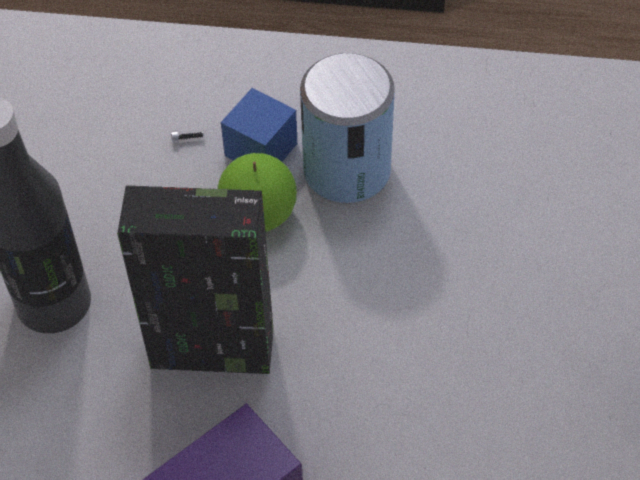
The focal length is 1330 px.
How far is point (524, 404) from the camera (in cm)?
100.2
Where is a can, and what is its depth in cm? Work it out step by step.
Location: (347, 127)
Edge pixels: (347, 53), (347, 202)
Span in pixels = 202 − 53 = 149 px
True span ≈ 12.5 cm
Distance = focal length × true span ÷ span in pixels = 1330 × 12.5 ÷ 149 = 111.6 cm
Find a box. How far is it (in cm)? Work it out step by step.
Location: (199, 277)
Edge pixels: (128, 277), (269, 282)
Span in pixels = √((269 − 128)² + (282 − 277)²) = 141 px
True span ≈ 10.1 cm
Distance = focal length × true span ÷ span in pixels = 1330 × 10.1 ÷ 141 = 95.3 cm
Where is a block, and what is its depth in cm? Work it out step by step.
Location: (259, 127)
Edge pixels: (221, 124), (296, 125)
Span in pixels = √((296 − 221)² + (125 − 124)²) = 75 px
True span ≈ 6.4 cm
Distance = focal length × true span ÷ span in pixels = 1330 × 6.4 ÷ 75 = 113.5 cm
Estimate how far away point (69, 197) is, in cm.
111.8
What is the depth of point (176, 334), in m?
0.98
